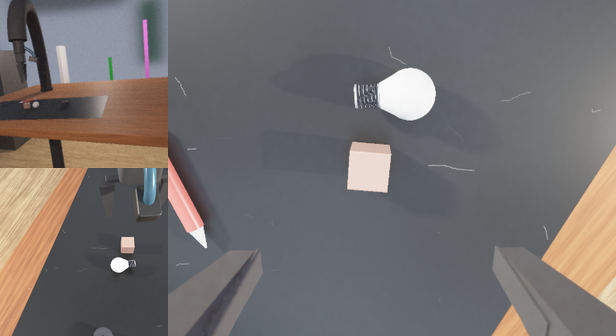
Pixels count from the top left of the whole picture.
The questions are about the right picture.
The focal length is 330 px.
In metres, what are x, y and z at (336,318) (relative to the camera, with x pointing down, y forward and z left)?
(0.115, 0.251, 0.042)

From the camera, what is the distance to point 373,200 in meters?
0.222

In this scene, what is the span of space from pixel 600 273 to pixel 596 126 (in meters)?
0.113

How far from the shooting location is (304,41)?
7.49 inches

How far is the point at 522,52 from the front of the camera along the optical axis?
19.8 cm

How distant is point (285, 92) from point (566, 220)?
20.8 centimetres

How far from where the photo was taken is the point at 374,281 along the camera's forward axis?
0.795ft

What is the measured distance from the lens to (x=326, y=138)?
20.8 centimetres

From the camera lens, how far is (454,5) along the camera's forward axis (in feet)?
0.617

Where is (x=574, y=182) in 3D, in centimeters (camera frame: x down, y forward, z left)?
(1.0, 22.5, -12.2)

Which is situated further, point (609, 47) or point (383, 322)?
point (383, 322)

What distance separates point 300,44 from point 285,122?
0.048 m

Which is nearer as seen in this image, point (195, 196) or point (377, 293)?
point (195, 196)

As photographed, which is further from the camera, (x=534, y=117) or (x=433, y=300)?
(x=433, y=300)

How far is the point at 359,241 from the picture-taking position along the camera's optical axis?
231 millimetres

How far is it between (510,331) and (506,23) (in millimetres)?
225

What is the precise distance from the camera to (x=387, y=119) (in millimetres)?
206
